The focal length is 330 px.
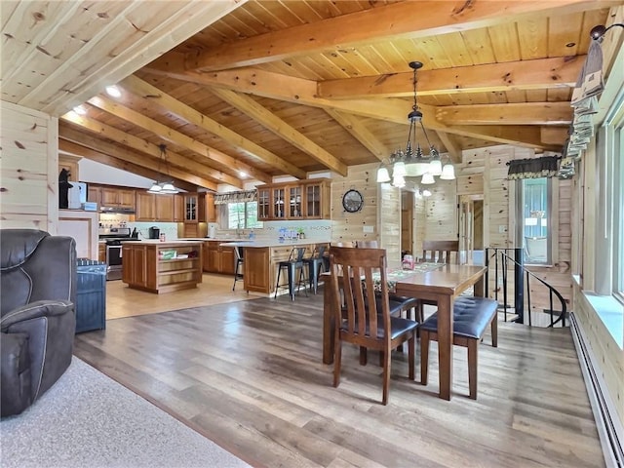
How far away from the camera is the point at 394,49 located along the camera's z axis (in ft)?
9.12

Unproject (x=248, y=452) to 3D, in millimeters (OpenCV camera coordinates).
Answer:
(-317, 1086, 1645)

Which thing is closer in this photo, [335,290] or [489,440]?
[489,440]

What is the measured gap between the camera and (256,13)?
8.11 ft

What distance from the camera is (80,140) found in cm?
672

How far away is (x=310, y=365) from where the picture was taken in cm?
272

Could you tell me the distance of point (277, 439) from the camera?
175 centimetres

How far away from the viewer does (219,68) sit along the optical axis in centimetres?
314

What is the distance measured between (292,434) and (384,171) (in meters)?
2.43

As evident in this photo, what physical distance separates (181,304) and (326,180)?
12.2 ft

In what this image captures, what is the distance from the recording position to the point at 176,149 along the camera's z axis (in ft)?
23.3

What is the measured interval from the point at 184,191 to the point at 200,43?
631 cm

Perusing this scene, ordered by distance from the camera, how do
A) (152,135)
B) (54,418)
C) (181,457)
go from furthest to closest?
1. (152,135)
2. (54,418)
3. (181,457)

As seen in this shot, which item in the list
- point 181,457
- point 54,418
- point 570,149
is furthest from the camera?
point 570,149

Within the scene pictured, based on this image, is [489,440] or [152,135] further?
[152,135]

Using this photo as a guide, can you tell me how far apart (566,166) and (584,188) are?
0.36 metres

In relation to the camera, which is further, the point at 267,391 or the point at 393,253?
the point at 393,253

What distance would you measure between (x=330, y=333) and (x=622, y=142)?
110 inches

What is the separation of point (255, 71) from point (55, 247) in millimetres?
2498

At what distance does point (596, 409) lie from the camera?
77.9 inches

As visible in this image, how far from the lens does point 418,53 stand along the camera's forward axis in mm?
2789

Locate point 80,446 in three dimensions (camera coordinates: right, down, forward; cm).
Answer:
(-115, 106, 165)

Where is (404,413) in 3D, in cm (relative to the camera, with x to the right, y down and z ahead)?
(56, 109, 200)
